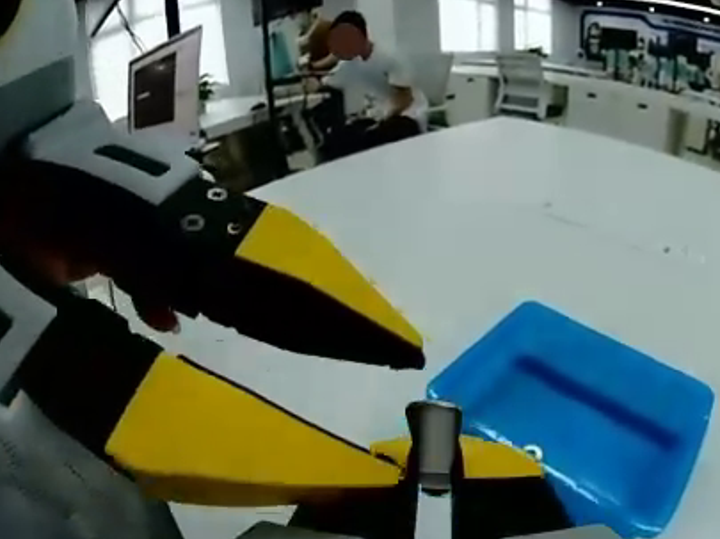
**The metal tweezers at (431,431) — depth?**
96 millimetres

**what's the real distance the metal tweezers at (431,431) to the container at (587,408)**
207 millimetres

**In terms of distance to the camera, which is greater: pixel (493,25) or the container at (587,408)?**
pixel (493,25)

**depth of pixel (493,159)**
717 millimetres

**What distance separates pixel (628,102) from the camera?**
1788 millimetres

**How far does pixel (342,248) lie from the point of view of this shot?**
491 millimetres

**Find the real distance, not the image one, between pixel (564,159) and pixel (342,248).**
531 millimetres

